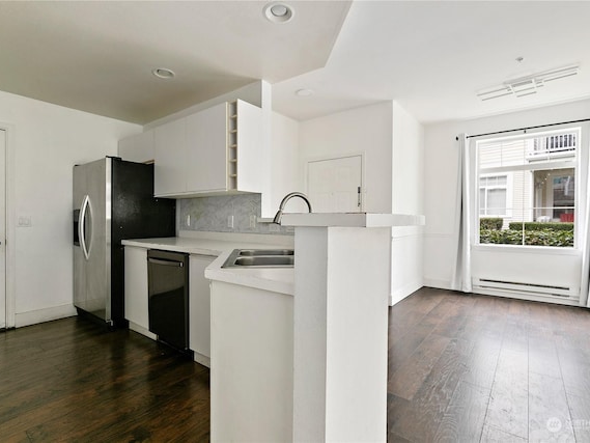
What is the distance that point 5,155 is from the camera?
3157 millimetres

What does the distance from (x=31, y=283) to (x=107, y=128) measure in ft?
6.69

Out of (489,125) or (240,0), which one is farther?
(489,125)

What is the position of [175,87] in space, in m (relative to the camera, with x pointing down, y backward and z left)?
(-1.39, -3.16, 1.24)

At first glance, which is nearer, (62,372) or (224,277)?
(224,277)

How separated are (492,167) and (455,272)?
1.69m

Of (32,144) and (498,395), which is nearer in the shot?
(498,395)

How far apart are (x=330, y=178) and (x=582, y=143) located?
10.7 feet

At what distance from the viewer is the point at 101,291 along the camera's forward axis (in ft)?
10.2

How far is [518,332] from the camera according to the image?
9.88ft

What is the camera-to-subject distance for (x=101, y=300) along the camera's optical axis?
10.2ft

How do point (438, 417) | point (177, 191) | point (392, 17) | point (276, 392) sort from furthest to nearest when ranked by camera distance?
1. point (177, 191)
2. point (392, 17)
3. point (438, 417)
4. point (276, 392)

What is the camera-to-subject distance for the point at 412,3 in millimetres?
2066

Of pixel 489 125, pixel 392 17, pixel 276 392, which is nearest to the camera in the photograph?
pixel 276 392

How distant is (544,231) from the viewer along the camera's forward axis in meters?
4.29

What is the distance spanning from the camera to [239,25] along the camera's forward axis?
2.16 m

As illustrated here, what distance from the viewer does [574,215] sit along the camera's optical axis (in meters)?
4.09

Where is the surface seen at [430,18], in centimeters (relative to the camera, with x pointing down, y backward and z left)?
(-148, -223, -99)

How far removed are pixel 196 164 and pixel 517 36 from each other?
3001 millimetres

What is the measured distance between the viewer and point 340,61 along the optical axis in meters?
2.87

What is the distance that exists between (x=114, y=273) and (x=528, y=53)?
14.6 feet

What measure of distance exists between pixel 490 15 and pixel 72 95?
398 centimetres

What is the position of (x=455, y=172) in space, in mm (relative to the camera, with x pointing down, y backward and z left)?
(-757, -4758, -2488)
